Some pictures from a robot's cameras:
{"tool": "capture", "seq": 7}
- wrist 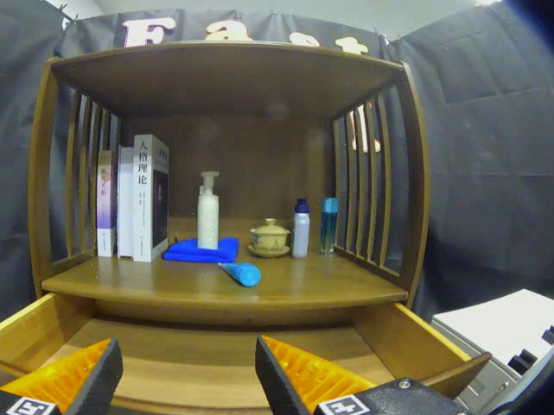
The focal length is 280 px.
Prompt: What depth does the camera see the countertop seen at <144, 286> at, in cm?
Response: 33.9 cm

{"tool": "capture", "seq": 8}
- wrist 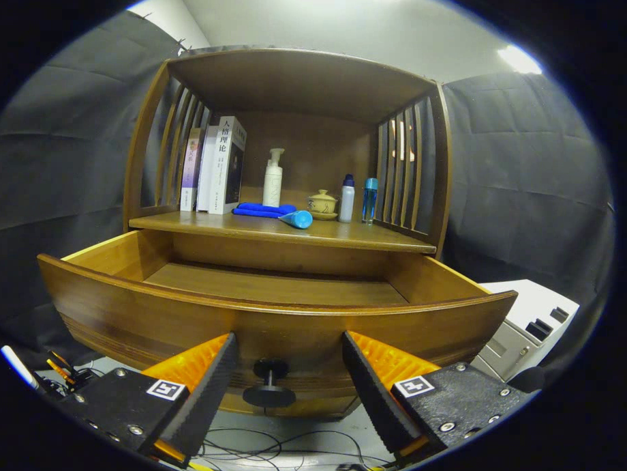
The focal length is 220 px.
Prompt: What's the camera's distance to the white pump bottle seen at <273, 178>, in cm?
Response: 52.7 cm

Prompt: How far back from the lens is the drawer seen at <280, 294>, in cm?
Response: 34.7 cm

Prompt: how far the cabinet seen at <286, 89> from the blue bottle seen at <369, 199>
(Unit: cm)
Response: 39.1 cm

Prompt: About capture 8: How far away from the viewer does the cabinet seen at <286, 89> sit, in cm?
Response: 42.8 cm

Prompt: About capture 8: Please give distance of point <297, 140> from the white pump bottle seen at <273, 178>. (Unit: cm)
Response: 19.3 cm

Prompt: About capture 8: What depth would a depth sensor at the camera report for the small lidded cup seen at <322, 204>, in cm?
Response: 53.9 cm

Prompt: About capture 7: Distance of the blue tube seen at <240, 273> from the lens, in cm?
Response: 39.0 cm

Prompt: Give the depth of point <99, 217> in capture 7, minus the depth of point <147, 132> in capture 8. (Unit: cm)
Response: 19.9 cm

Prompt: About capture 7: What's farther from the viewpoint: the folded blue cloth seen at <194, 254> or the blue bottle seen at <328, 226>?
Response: the blue bottle

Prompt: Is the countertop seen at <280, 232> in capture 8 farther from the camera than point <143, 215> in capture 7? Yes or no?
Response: no

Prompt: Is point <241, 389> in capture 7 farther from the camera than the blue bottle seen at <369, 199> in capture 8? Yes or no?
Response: no

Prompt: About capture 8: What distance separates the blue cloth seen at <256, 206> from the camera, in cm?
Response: 50.1 cm

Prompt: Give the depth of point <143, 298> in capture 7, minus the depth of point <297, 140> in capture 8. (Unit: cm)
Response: -31.2 cm

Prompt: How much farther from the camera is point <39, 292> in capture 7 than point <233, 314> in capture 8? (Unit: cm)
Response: 14.2 cm

